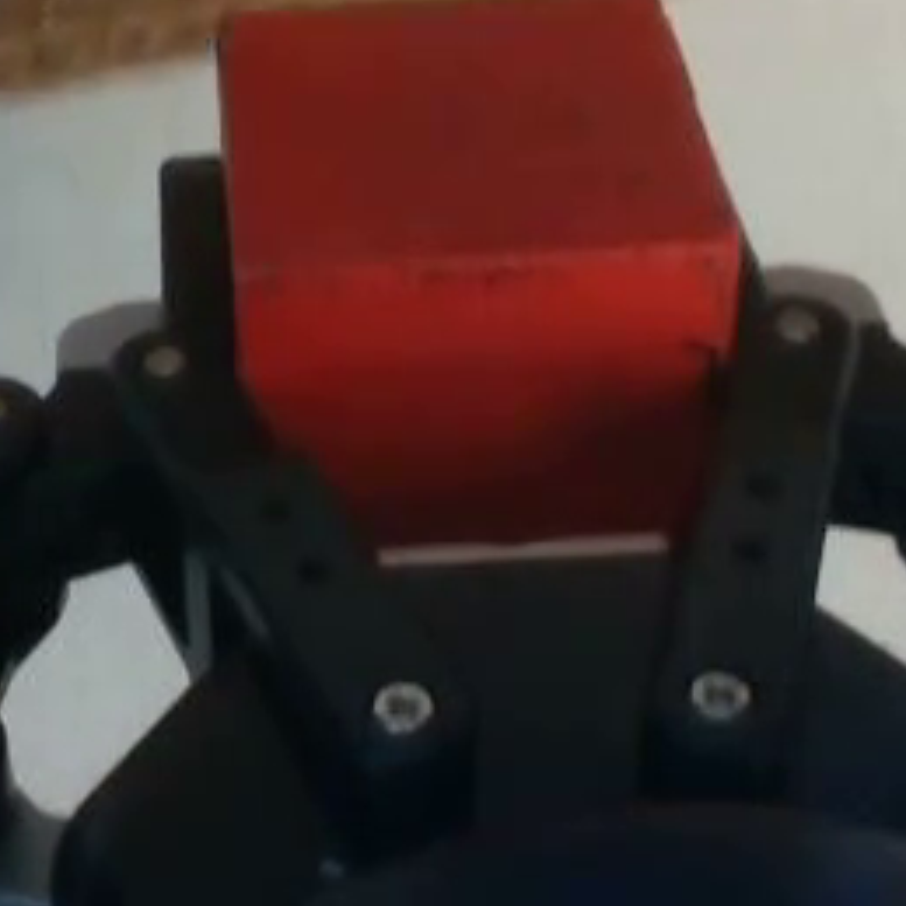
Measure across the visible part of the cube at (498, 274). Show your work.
Actual span ≈ 4.1 cm
Opposite edges: (235, 287), (745, 262)
Span in the image = sqrt((745 - 235)^2 + (287 - 262)^2) = 511 px
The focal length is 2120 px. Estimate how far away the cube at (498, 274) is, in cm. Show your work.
Depth = focal length * actual span / span in the image = 2120 * 4.1 / 511 = 17.0 cm
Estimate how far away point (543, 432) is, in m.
0.18
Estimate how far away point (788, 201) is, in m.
0.48
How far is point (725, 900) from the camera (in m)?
0.12
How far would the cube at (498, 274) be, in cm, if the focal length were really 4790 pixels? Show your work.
Depth = focal length * actual span / span in the image = 4790 * 4.1 / 511 = 38.4 cm
